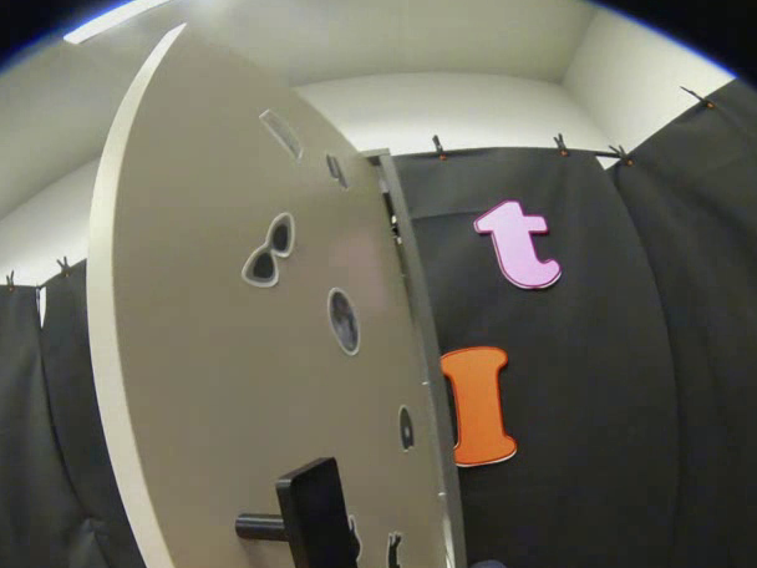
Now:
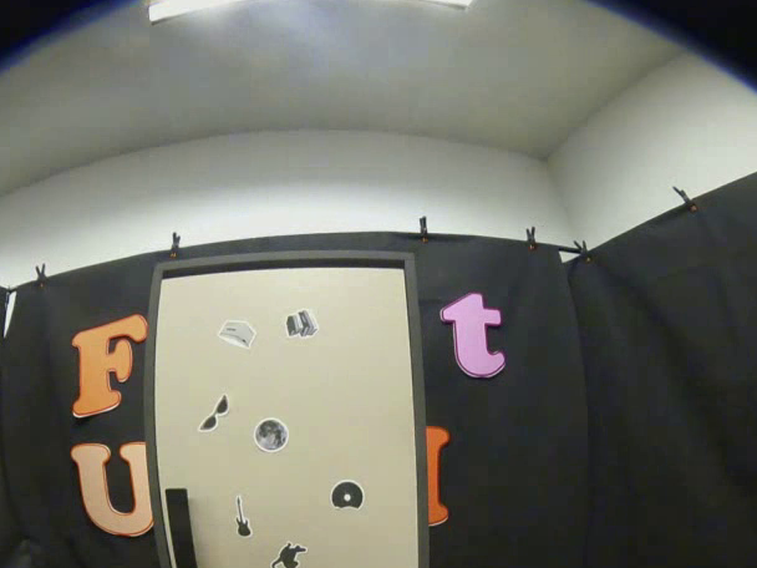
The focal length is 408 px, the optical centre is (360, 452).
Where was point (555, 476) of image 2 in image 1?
[640, 403]
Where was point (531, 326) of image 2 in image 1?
[583, 232]
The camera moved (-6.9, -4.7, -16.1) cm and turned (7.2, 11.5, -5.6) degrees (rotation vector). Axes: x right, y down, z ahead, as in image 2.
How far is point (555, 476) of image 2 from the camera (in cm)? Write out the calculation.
Same point in image 1: (640, 403)
Lens distortion: too large to triangulate
Depth by eye ≈ 111.2 cm
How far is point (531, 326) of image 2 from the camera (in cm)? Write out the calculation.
Same point in image 1: (583, 232)
Lens distortion: too large to triangulate
Depth by eye ≈ 111.1 cm
